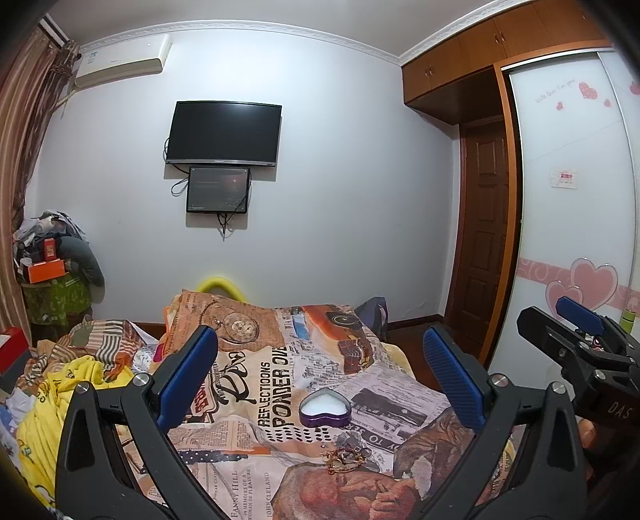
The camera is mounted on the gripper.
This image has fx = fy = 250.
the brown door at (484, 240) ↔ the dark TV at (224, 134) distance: 2.16 m.
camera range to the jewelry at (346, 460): 0.30 m.
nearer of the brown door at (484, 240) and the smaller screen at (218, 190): The smaller screen.
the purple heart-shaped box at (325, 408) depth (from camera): 0.42 m.
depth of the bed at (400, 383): 0.52 m.
